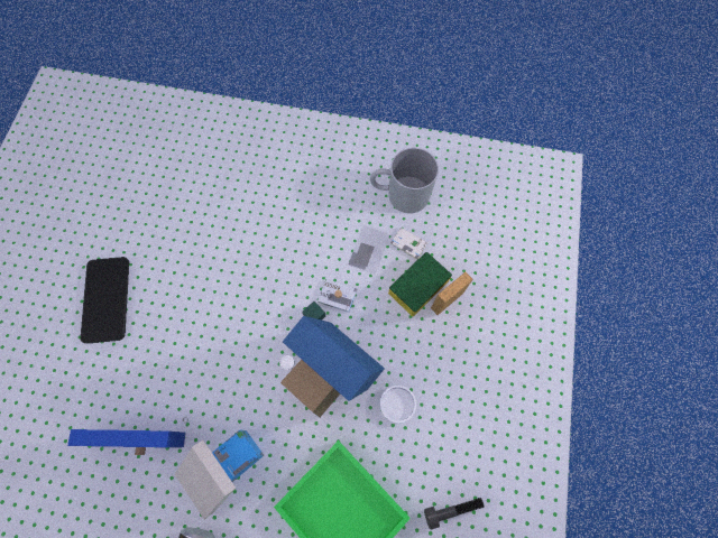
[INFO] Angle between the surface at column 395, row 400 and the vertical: 90°
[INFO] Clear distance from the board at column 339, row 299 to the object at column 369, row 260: 1.6 inches
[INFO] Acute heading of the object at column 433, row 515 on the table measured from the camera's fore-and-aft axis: 74°
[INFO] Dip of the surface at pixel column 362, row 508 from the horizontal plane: 0°
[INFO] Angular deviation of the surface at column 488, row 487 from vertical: 90°
